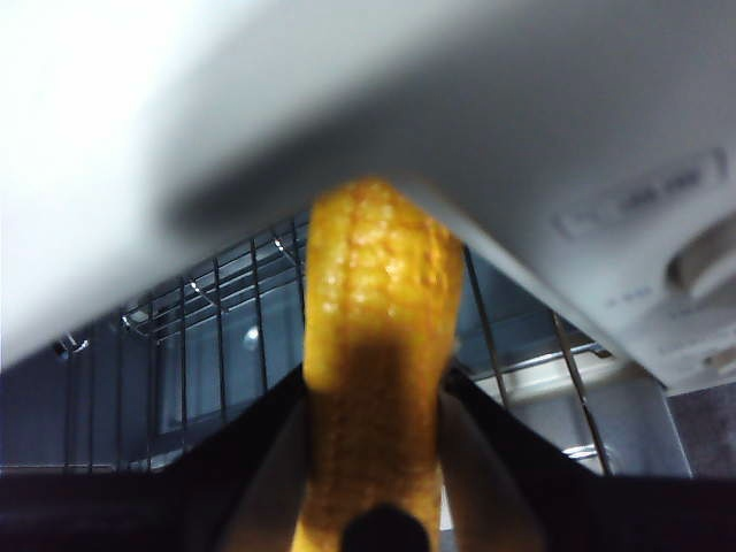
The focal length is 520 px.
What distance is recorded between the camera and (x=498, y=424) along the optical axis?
96 mm

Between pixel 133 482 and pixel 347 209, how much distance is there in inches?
2.39

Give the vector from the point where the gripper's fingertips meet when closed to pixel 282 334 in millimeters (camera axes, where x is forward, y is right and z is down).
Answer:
(158, -53, 8)

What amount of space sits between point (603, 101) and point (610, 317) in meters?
0.052

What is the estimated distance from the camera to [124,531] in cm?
5.3

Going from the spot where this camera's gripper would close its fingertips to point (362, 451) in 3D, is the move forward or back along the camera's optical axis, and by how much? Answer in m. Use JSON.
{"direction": "back", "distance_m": 0.027}

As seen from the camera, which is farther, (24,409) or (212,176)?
(24,409)

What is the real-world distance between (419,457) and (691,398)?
0.451 feet

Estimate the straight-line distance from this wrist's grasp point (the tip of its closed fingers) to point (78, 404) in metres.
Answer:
0.228

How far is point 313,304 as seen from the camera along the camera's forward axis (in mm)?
106

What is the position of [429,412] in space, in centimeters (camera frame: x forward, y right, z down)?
(10.9, 1.1, 2.9)

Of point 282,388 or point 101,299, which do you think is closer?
point 101,299

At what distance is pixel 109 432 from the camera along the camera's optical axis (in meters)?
0.290

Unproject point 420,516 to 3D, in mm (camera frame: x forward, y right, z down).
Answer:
(109, 9, 51)

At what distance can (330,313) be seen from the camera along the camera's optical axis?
0.340ft

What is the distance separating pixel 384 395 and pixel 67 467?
0.238m

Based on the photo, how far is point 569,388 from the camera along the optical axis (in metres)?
0.194

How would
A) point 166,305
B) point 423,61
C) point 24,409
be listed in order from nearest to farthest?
point 423,61 < point 24,409 < point 166,305

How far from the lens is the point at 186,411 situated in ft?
1.012

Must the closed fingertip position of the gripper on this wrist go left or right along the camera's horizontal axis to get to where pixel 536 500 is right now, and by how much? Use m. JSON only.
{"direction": "right", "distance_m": 0.022}

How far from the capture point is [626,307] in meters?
0.082

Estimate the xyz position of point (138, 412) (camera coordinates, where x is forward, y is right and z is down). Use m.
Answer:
(0.308, -0.141, 0.082)

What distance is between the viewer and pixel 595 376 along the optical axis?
194 mm

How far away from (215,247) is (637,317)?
68 millimetres

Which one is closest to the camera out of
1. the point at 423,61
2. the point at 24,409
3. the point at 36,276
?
the point at 423,61

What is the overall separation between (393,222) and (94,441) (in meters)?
0.260

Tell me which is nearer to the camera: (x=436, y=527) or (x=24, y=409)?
(x=436, y=527)
